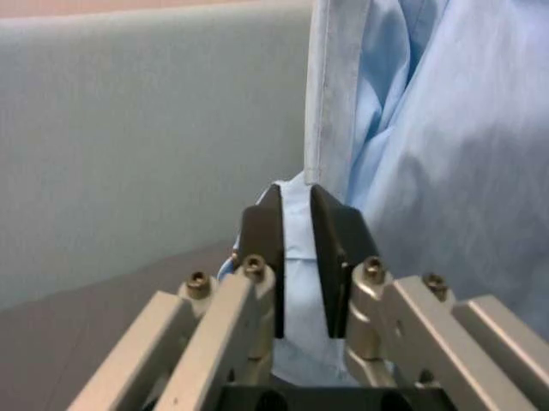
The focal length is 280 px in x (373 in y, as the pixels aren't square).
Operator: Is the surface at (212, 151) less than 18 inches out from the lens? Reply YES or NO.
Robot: NO.
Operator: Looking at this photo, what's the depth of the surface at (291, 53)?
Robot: 23.1 inches.
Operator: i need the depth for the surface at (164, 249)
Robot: 22.4 inches.
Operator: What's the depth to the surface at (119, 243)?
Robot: 21.1 inches.
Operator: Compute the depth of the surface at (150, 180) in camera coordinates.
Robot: 21.0 inches.
